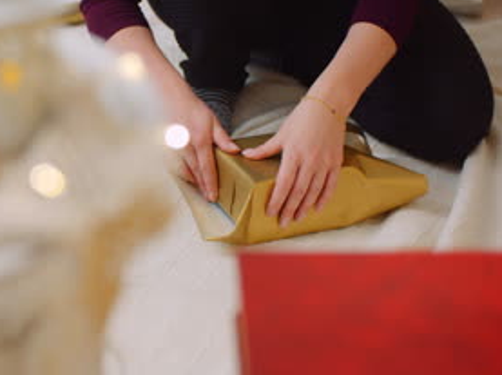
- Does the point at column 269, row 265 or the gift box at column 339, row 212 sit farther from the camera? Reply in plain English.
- For the point at column 269, row 265 versus the gift box at column 339, row 212, the deeper object is the gift box at column 339, row 212.
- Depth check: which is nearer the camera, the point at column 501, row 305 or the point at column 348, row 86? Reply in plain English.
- In this photo, of the point at column 501, row 305 and the point at column 348, row 86, the one closer to the camera is the point at column 501, row 305.
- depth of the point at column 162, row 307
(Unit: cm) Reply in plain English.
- In this image, the depth of the point at column 162, row 307 is roughly 114.5cm.
